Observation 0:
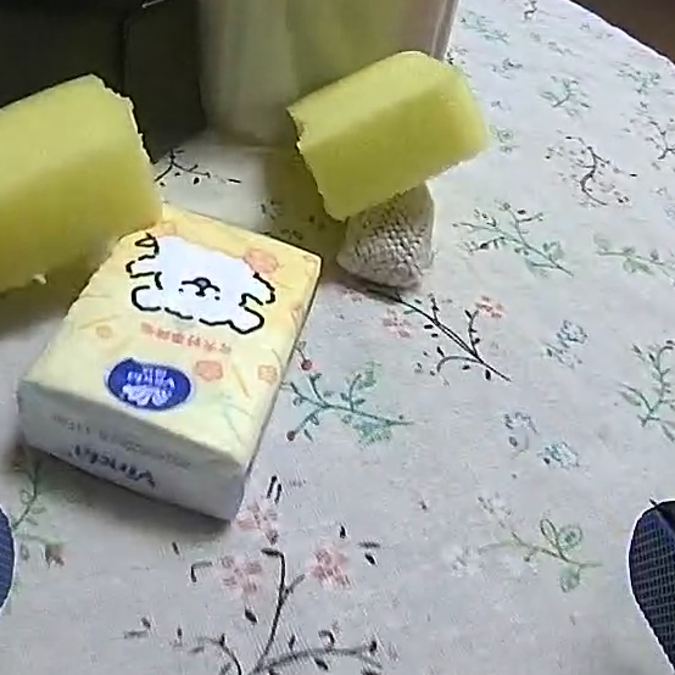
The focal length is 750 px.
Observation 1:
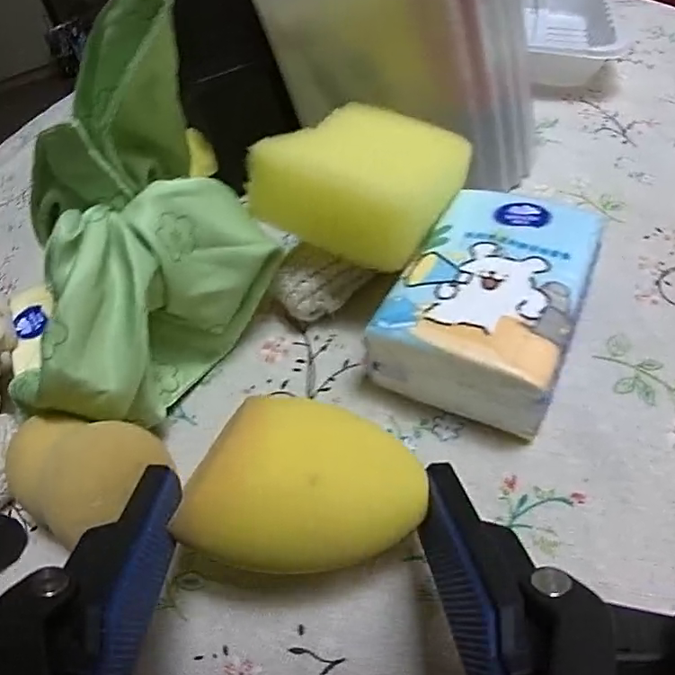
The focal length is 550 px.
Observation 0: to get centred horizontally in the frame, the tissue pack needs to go right.
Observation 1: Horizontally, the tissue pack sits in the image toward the right.
